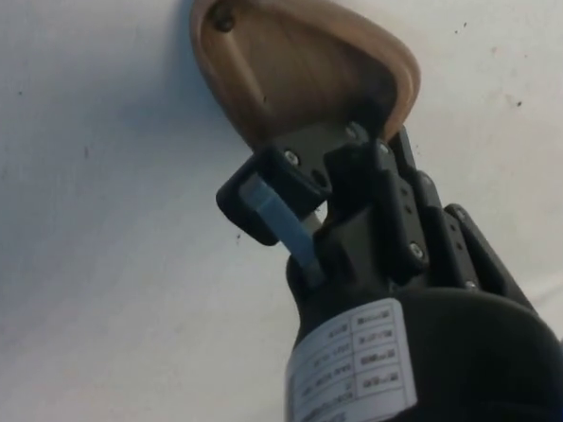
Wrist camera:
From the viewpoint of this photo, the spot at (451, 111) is 0.324 m away.
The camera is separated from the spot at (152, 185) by 0.298 m.
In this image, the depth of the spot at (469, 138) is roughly 0.344 m.
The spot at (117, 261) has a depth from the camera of 0.327 m.
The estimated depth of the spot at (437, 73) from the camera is 0.302 m.
